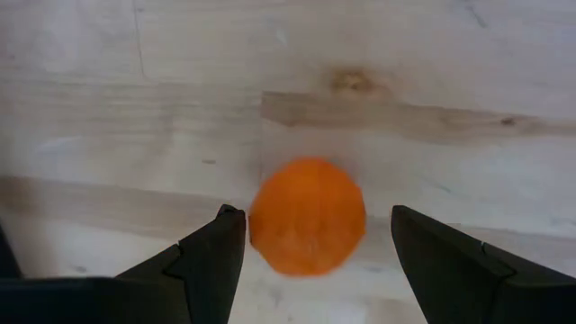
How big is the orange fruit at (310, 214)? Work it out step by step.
Real span ≈ 4.3 cm
Opposite edges: (266, 259), (349, 176)
Apparent span = √((349 − 266)² + (259 − 176)²) = 117 px
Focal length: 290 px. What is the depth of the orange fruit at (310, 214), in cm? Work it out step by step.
Depth = focal length × real span / apparent span = 290 × 4.3 / 117 = 10.7 cm
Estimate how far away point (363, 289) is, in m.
0.15
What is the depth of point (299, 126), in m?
0.12
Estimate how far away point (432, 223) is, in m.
0.09
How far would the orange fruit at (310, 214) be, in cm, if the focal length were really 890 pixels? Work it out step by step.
Depth = focal length × real span / apparent span = 890 × 4.3 / 117 = 32.7 cm
